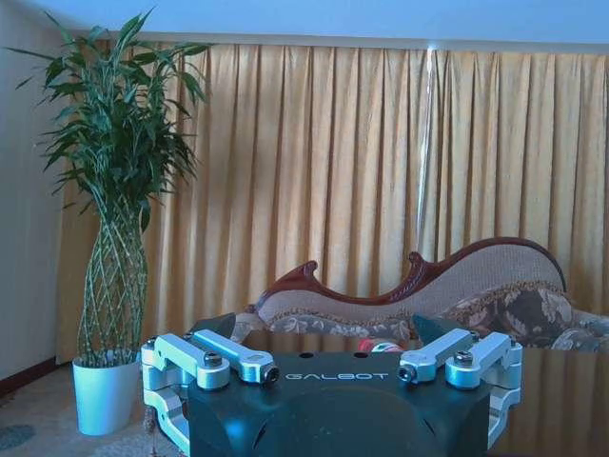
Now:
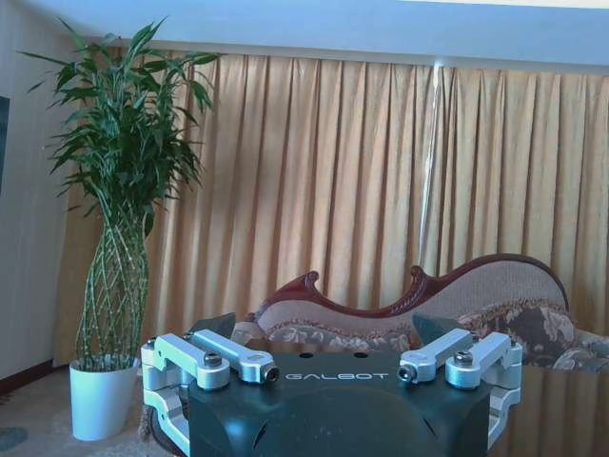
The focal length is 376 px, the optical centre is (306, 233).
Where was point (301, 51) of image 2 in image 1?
[293, 39]
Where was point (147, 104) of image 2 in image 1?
[138, 97]
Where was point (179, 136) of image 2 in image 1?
[172, 129]
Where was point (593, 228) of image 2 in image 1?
[589, 209]
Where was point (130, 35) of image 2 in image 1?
[118, 27]
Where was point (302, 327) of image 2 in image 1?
[302, 316]
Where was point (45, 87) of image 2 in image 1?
[33, 83]
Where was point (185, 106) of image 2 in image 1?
[176, 98]
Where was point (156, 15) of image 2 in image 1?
[144, 7]
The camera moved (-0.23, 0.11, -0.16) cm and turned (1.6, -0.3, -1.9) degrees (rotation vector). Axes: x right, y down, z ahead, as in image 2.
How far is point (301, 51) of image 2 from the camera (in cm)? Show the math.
In image 1: (293, 39)
Lens distortion: small
Corrected for the turn = (293, 39) rotated by (-1.6, 0.3, 1.9) degrees = (301, 52)
Disparity in y = 52 - 51 = 1 px, too small to triangulate
Depth by eye ≈ 255.9 cm
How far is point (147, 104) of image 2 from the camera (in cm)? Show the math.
In image 1: (138, 97)
Lens distortion: small
Corrected for the turn = (138, 97) rotated by (-1.6, 0.3, 1.9) degrees = (146, 104)
Disparity in x = 146 - 147 = -1 px, too small to triangulate
Depth by eye ≈ 214.0 cm
